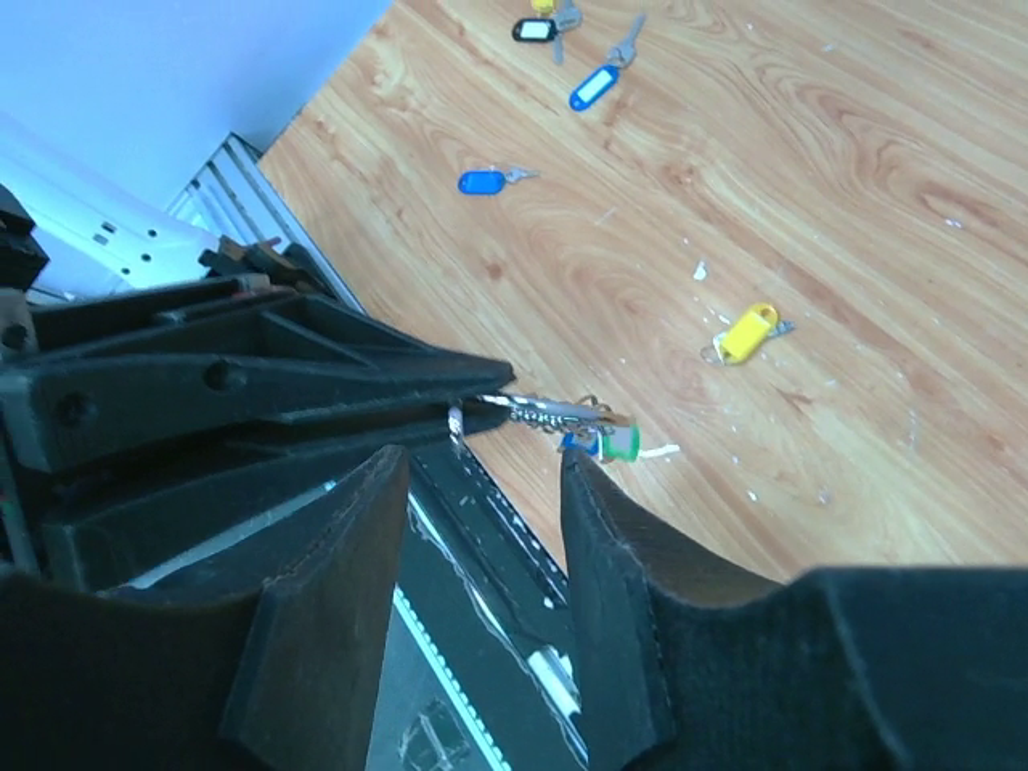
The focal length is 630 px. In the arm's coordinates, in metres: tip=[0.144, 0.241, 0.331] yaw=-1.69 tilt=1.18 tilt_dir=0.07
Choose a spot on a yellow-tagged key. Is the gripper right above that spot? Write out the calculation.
Yellow-tagged key: at (758, 322)
Spot straight below the gripper: (691, 524)
Error right in the picture ≈ 0.058 m
Error up in the picture ≈ 0.136 m
Picture right, in the arm's axes = (cos(yaw), sin(yaw)) = (cos(-1.69), sin(-1.69)) = (-0.119, -0.993)
Picture up, in the arm's axes = (-sin(yaw), cos(yaw)) = (0.993, -0.119)
Move = error right * picture right + error up * picture up = 0.058 * (-0.119, -0.993) + 0.136 * (0.993, -0.119) = (0.128, -0.074) m
Target = tip + move = (0.144, 0.241) + (0.128, -0.074) = (0.272, 0.167) m
Distance to move = sqrt(0.128^2 + (-0.074)^2) = 0.148 m
Lined up (within 0.02 m)? 0.148 >= 0.02, so no
